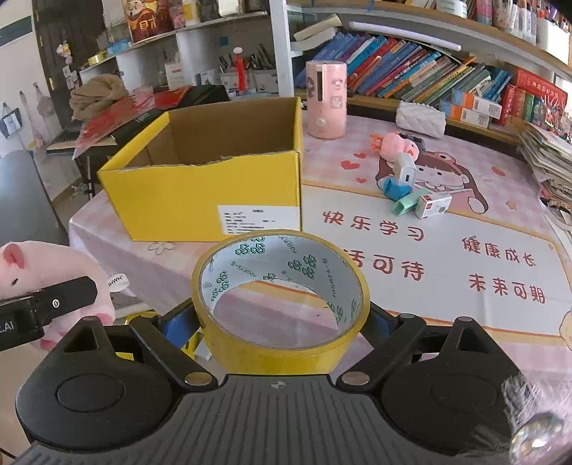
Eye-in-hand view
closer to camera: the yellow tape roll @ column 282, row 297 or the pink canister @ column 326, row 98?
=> The yellow tape roll.
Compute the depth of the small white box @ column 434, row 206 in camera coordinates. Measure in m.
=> 0.322 meters.
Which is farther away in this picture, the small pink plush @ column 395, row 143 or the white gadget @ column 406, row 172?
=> The small pink plush.
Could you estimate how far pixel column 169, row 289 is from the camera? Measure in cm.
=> 34.6 centimeters.
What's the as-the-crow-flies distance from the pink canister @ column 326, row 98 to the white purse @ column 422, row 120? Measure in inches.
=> 9.7 inches.
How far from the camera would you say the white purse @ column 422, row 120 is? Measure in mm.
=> 514 millimeters.
